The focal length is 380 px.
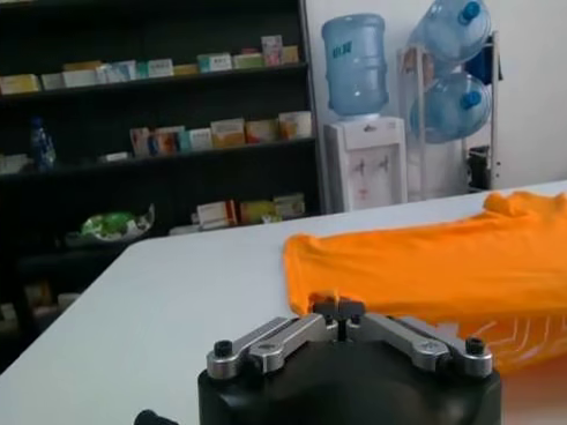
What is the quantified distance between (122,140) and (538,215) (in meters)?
1.776

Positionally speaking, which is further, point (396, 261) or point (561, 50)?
point (561, 50)

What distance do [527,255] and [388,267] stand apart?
165mm

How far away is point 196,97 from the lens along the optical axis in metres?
1.814

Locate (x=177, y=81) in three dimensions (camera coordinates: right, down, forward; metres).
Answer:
(-0.435, -0.541, 1.623)

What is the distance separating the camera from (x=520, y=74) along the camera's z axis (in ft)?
6.076

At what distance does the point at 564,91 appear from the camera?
74.08 inches

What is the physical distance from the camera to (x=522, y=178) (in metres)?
2.000

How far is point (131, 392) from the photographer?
0.315 meters

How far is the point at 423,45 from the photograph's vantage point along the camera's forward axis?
151.5cm

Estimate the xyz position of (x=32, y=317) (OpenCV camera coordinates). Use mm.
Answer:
(-1070, 449, 1712)

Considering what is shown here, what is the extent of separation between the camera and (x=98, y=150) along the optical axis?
187.2 centimetres

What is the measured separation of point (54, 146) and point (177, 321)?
177.7cm

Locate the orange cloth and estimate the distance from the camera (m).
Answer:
[489, 266], 0.421 m

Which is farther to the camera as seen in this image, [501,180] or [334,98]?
[501,180]

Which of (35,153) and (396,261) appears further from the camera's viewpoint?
(35,153)

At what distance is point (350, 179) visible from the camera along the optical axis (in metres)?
1.596

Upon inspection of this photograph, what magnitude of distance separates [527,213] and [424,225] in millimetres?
160
